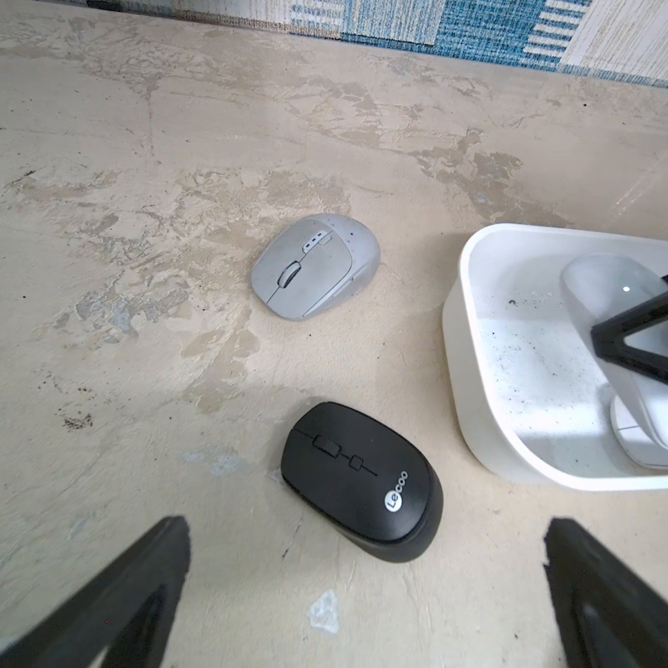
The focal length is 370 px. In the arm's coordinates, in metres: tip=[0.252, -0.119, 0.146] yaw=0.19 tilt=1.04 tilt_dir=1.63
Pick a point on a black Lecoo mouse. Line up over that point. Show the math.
Black Lecoo mouse: at (358, 481)
Going straight down, the gripper lands at: (320, 556)
Gap right in the picture ≈ 0.014 m
Gap up in the picture ≈ 0.031 m
Picture right, in the arm's axes = (cos(yaw), sin(yaw)) = (cos(0.19), sin(0.19)) = (0.982, 0.189)
Picture up, in the arm's axes = (-sin(yaw), cos(yaw)) = (-0.189, 0.982)
Move = gap right × picture right + gap up × picture up = 0.014 × (0.982, 0.189) + 0.031 × (-0.189, 0.982) = (0.008, 0.033) m
Target = tip + move = (0.252, -0.119) + (0.008, 0.033) = (0.260, -0.086) m
Distance to move = √(0.008² + 0.033²) = 0.034 m
Lined up before the move (within 0.02 m)? 0.034 ≥ 0.02, so no
